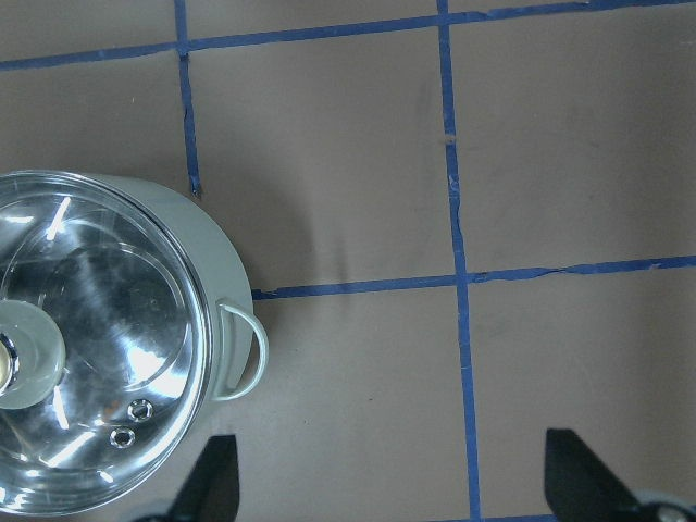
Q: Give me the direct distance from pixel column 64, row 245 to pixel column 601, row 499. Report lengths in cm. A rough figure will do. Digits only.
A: 45
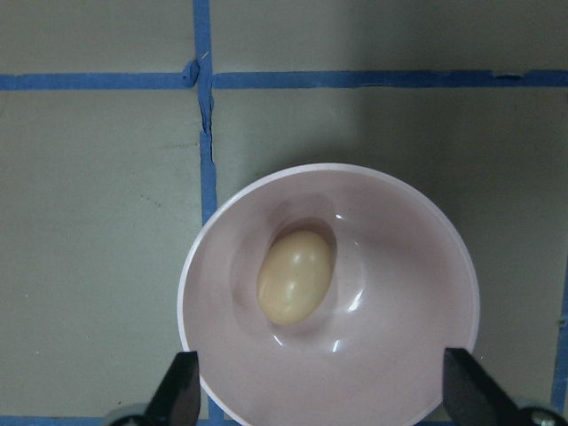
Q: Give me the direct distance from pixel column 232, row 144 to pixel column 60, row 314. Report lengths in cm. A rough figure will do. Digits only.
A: 17
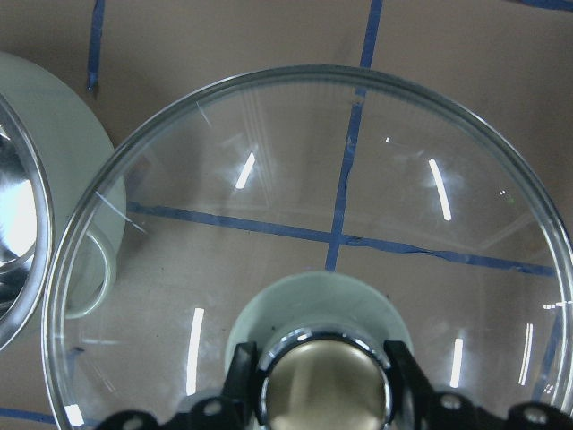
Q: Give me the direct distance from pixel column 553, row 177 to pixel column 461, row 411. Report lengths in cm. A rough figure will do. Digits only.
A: 36
